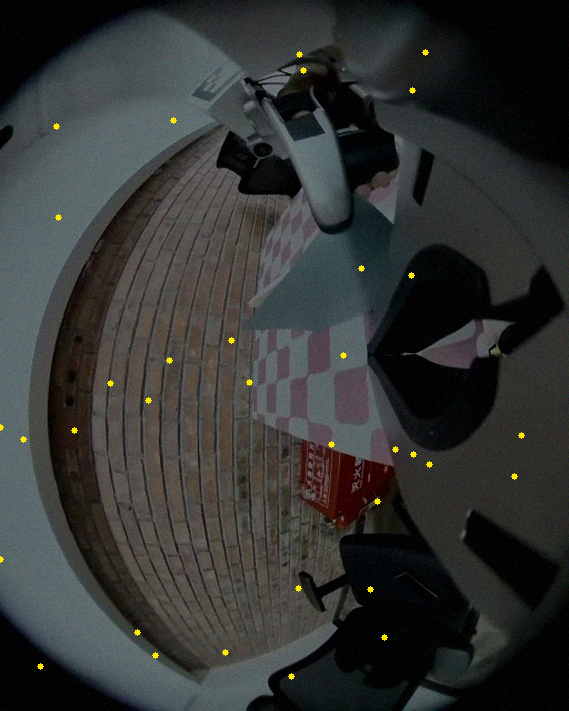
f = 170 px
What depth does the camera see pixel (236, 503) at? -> 0.475 m
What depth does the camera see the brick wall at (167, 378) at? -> 0.459 m
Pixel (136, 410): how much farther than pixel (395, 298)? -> 0.325 m
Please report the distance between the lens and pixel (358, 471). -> 0.537 m
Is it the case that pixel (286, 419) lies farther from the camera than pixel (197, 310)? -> No
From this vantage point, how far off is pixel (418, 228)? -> 0.041 m
